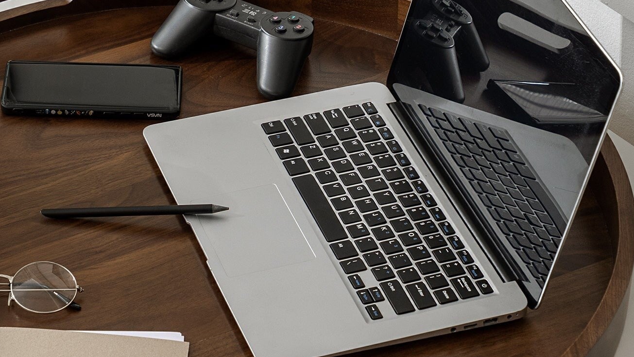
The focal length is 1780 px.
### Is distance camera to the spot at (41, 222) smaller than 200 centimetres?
yes

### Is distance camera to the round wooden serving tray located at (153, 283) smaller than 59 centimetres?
no

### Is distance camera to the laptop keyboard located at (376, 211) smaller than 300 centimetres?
yes

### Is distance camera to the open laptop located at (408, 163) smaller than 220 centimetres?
yes

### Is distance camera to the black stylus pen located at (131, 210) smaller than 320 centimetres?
yes

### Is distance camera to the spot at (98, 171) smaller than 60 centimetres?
no

